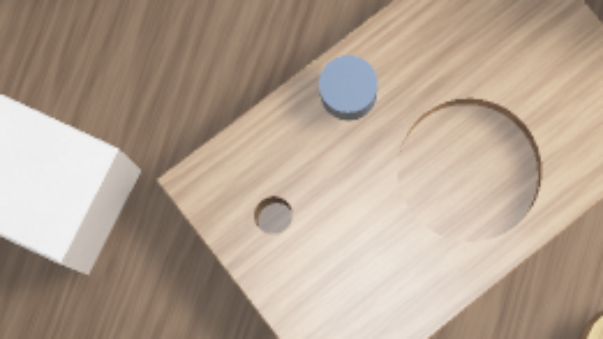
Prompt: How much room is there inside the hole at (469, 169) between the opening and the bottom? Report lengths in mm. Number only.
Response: 10

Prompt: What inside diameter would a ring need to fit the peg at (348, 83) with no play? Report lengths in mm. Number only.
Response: 17

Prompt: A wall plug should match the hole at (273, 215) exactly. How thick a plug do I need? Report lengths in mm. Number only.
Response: 11

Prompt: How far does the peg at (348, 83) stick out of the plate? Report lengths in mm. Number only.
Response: 14

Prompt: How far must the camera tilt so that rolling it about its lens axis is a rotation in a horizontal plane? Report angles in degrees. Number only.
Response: 8

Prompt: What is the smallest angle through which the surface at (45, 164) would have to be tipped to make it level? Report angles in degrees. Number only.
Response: 0

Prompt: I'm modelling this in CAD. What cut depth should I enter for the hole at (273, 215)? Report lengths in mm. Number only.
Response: 18

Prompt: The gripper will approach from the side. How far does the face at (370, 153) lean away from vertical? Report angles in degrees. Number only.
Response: 90

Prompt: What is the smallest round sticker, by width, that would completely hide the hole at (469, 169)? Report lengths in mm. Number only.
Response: 44

